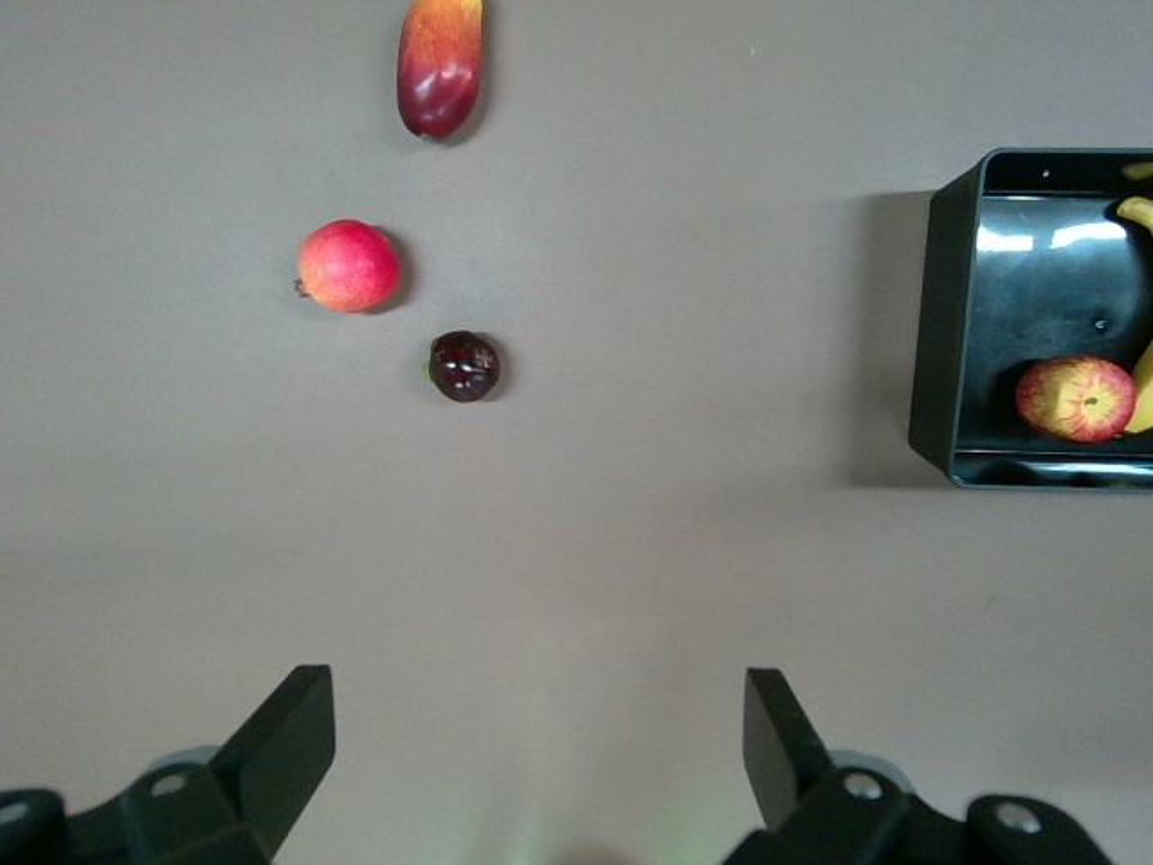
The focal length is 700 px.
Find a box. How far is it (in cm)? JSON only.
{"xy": [1038, 274], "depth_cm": 58.4}
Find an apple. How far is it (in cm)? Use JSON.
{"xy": [1074, 397], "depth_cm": 53.0}
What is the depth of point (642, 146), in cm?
58.7
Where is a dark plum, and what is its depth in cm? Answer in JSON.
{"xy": [462, 359], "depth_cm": 57.9}
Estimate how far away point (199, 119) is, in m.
0.607
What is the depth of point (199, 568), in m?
0.681
